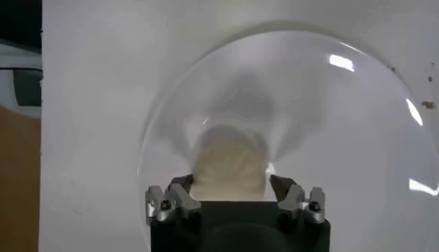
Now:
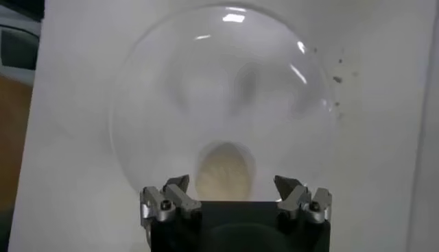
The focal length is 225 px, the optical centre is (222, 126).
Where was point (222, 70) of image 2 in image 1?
[274, 114]
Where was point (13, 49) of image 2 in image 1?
[23, 87]
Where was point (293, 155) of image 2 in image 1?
[380, 214]
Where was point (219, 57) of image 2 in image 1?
[269, 98]
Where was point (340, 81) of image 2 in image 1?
[434, 106]
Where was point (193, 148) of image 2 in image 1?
hidden
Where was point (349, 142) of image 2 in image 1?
out of view
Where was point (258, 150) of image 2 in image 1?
[332, 212]
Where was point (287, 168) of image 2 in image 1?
[373, 231]
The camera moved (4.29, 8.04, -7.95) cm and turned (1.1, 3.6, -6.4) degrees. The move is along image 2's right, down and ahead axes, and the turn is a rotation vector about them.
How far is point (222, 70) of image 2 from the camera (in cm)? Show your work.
In image 1: (274, 114)
Lens distortion: small
Corrected for the turn = (274, 114) rotated by (-1.1, -3.6, 6.4) degrees = (260, 123)
Shift in y = 123 - 70 = 53 px
Pixels from centre = 123 - 126 = -3 px
Depth = (focal length × move down - pixels from centre × move ahead) / shift = (225 × 8.04 - (-3) × (-7.95)) / 53 = (1809 - 23.85) / 53 = 1785.15 / 53 = 33.7 cm
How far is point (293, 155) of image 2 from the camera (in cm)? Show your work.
In image 1: (380, 214)
Lens distortion: small
Corrected for the turn = (380, 214) rotated by (-1.1, -3.6, 6.4) degrees = (350, 231)
Shift in y = 231 - 155 = 76 px
Pixels from centre = 231 - 126 = 105 px
Depth = (focal length × move down - pixels from centre × move ahead) / shift = (225 × 8.04 - 105 × (-7.95)) / 76 = (1809 - (-834.75)) / 76 = 2643.75 / 76 = 34.8 cm
